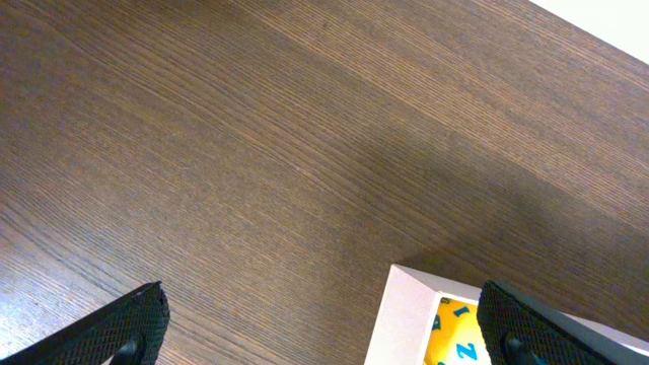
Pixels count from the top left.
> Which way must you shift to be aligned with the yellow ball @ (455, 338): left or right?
right
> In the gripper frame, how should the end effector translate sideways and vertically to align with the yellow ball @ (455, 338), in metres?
right by 0.090 / down by 0.123
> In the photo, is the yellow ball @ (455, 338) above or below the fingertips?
below
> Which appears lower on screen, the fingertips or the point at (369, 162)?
the fingertips
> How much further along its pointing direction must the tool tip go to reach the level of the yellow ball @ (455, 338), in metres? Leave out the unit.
0.085
